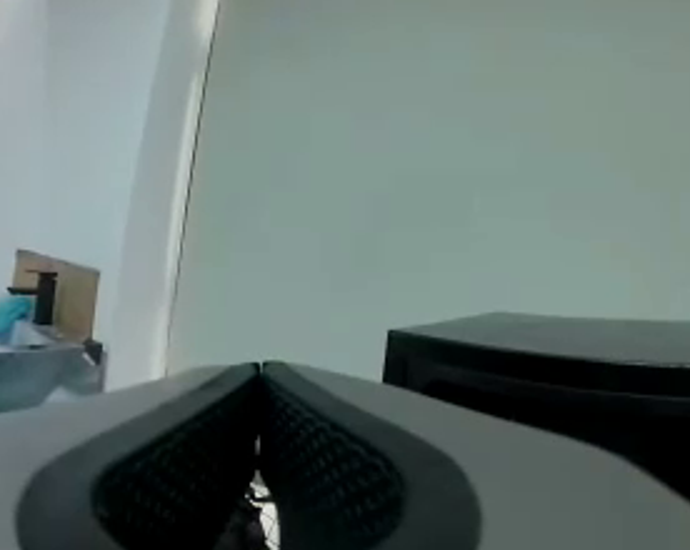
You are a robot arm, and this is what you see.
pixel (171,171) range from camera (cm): 111.4
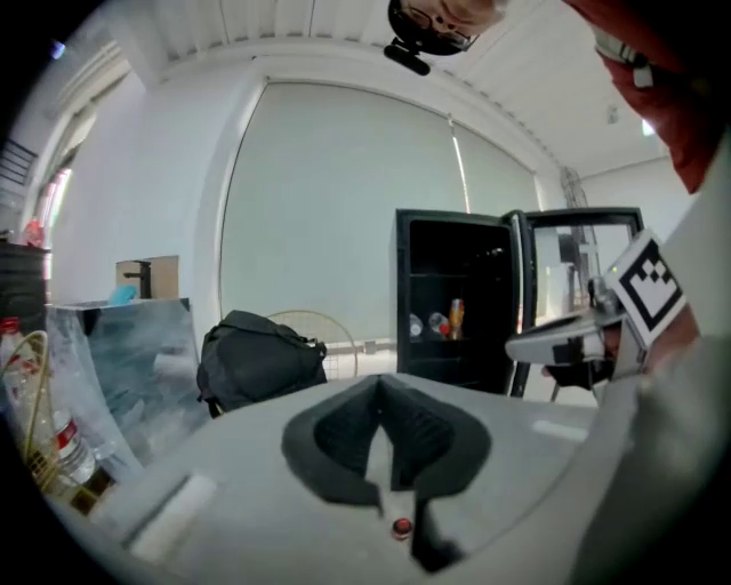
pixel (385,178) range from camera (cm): 111.4
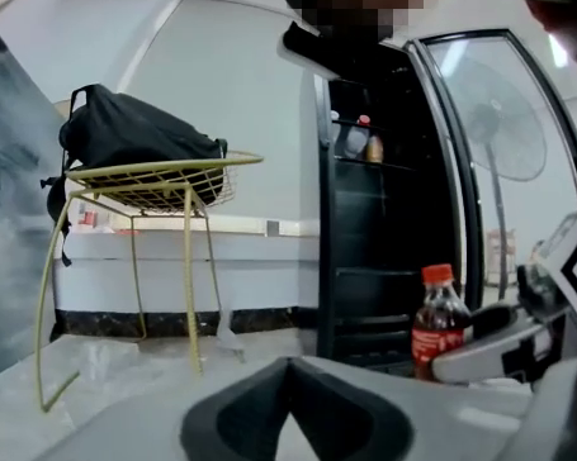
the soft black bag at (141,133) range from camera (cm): 28.1
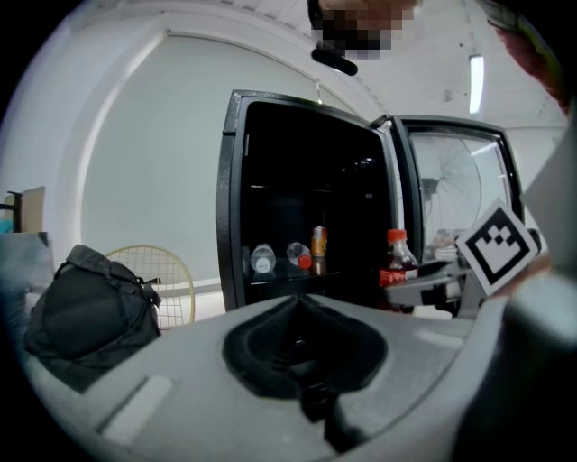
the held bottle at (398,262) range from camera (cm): 17.1
